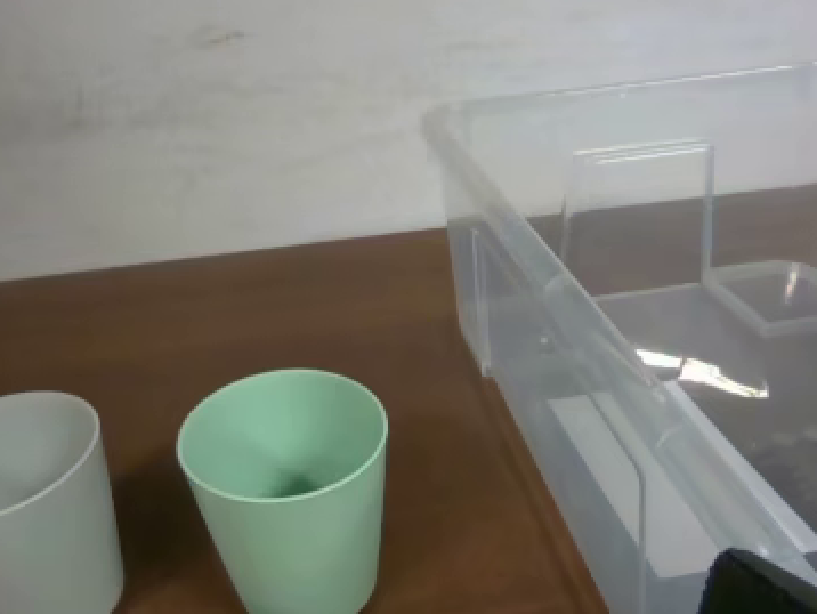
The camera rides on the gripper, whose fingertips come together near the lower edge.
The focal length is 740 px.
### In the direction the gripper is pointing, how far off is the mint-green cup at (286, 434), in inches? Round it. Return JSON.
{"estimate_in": 8}

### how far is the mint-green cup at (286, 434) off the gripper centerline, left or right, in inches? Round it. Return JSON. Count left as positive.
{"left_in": 1}

